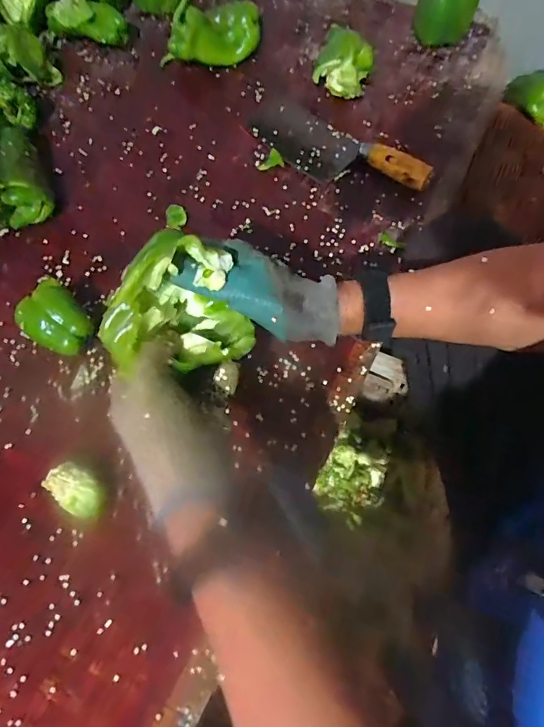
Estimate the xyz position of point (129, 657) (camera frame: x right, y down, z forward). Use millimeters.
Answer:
(-125, 260, 382)

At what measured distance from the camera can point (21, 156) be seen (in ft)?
1.794

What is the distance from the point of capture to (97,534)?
42.2 cm

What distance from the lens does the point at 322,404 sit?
1.501ft

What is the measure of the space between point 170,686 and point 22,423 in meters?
0.296

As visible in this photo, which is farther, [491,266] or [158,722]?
[158,722]

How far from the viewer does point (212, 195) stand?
55.5 cm

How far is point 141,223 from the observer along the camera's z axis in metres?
0.549

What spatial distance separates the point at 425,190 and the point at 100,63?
19.96 inches

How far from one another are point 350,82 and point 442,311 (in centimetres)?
40.2

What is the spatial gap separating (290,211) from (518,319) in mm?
316

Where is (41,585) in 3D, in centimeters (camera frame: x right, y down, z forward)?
(-21.6, 20.9, 40.9)

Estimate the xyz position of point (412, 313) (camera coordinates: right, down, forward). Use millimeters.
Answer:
(108, -39, 327)

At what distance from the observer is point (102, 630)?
1.278 ft

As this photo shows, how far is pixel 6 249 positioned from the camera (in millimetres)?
548

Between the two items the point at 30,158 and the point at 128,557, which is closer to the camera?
the point at 128,557

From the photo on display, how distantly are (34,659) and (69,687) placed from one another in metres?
0.041

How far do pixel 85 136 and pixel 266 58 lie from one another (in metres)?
0.285

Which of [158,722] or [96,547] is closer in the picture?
[158,722]

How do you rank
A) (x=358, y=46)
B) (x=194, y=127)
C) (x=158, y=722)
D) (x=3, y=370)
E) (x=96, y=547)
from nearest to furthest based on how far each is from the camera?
1. (x=158, y=722)
2. (x=96, y=547)
3. (x=3, y=370)
4. (x=358, y=46)
5. (x=194, y=127)

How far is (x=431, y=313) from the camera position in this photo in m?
0.326

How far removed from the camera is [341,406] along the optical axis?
1.489 ft

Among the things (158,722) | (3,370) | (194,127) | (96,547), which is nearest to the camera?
(158,722)
